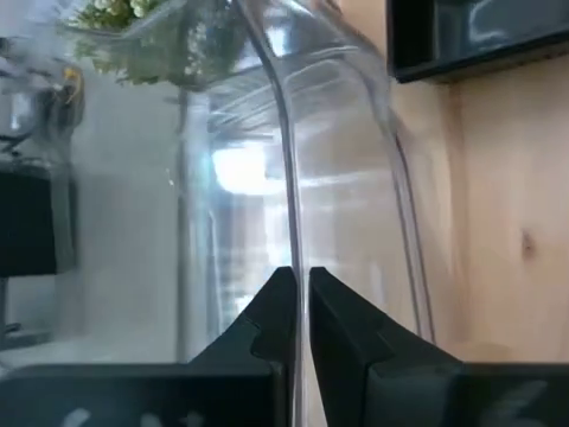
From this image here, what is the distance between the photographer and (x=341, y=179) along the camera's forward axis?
354 millimetres

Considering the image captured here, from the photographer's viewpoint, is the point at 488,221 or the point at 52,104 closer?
the point at 488,221

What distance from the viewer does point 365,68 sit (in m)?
0.34

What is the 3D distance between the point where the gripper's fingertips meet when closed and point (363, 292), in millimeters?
249

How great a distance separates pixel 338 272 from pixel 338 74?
17.8cm

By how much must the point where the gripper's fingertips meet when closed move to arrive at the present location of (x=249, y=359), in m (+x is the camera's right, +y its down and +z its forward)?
(-0.010, 0.002, -0.052)

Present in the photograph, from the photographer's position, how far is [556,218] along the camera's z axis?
277mm

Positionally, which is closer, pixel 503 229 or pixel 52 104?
pixel 503 229

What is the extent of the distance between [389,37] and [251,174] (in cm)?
17.7

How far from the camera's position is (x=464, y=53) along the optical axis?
0.830 ft

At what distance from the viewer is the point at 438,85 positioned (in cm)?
32.8

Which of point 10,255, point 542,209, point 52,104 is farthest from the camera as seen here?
point 52,104

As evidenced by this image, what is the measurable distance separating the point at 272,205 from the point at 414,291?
6.01 inches

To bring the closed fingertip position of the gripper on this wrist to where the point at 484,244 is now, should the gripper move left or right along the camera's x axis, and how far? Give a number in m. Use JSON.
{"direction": "right", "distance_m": 0.149}

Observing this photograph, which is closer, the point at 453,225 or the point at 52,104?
the point at 453,225

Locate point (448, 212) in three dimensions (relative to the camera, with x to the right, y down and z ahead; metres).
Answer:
(0.133, 0.000, 0.318)

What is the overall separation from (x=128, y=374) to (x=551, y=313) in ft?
1.04

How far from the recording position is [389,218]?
34.0 cm

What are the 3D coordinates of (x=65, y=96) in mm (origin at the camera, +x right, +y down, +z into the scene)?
(-1319, -704, 2246)

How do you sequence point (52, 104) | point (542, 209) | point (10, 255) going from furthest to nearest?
point (52, 104), point (10, 255), point (542, 209)

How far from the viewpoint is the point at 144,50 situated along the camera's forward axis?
0.25 metres

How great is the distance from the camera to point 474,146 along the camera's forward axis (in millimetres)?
310

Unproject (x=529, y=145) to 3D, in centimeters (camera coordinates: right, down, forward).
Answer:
(18.0, -5.0, 28.9)

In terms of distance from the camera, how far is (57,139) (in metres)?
2.24

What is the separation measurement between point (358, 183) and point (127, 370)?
0.33 m

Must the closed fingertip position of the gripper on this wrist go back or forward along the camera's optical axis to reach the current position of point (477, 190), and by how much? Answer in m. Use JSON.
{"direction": "forward", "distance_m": 0.198}

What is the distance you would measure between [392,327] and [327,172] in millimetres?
294
